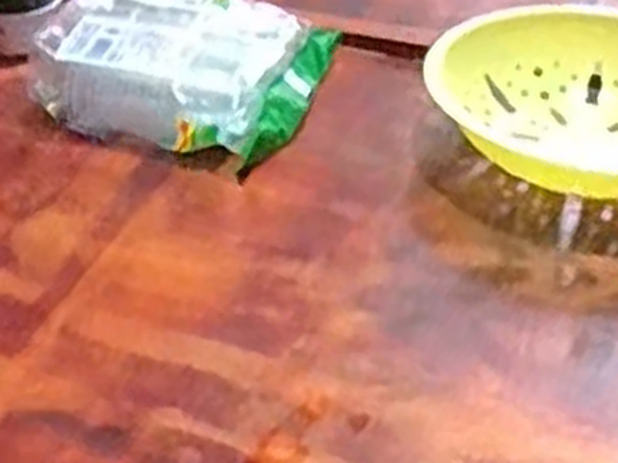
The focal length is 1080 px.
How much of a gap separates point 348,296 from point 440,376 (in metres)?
0.09

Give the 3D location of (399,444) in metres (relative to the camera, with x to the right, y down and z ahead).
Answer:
(0.050, 0.120, 0.627)

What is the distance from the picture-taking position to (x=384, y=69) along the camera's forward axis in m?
0.97

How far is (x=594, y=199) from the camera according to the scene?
816mm

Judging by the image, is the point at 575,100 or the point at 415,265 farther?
the point at 575,100

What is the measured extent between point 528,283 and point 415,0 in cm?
40.2

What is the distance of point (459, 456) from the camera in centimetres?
62.0

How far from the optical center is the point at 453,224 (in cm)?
79.5

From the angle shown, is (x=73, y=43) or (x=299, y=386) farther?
(x=73, y=43)

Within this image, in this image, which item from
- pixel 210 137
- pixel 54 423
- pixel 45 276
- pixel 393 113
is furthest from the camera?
pixel 393 113

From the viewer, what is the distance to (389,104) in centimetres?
92.9

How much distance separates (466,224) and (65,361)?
30.7 centimetres

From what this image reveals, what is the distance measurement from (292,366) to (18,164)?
307 millimetres

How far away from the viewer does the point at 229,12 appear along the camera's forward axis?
3.035 ft

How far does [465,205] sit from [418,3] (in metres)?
0.30

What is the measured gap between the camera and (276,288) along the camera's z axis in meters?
0.73

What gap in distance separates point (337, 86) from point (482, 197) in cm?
18.9

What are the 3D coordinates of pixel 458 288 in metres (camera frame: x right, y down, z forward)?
(0.098, 0.037, 0.733)

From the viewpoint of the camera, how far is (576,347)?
2.280 feet

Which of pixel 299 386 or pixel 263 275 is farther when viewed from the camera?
pixel 263 275

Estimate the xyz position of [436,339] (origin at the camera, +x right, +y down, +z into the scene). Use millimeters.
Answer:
(79, 67, 691)

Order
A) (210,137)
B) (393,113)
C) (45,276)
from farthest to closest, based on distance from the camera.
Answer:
(393,113)
(210,137)
(45,276)

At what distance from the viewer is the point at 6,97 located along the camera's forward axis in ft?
2.99
